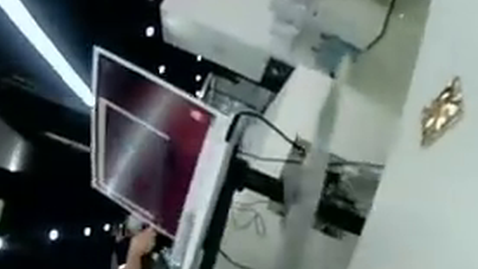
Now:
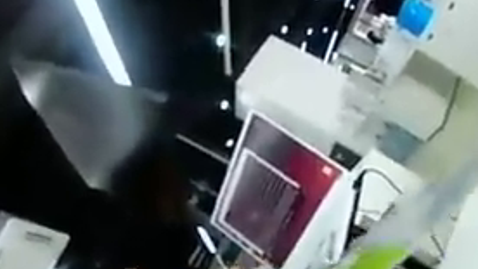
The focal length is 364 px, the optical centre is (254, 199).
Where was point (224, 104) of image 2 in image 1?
[149, 31]
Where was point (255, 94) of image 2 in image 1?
[181, 17]
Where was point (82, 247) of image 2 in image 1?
[16, 211]
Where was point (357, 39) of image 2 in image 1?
out of view
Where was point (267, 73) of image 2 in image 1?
out of view
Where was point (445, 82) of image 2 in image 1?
out of view
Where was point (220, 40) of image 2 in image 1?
out of view
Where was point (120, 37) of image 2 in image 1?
out of view
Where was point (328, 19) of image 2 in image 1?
out of view
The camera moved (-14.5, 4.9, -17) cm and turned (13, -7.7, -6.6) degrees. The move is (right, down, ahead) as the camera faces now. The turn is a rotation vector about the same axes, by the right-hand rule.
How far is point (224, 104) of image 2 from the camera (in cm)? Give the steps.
In image 1: (149, 31)
Lens distortion: too large to triangulate
Estimated depth ≈ 506.9 cm
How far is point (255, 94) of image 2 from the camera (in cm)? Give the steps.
In image 1: (181, 17)
Lens distortion: too large to triangulate
Estimated depth ≈ 468.7 cm
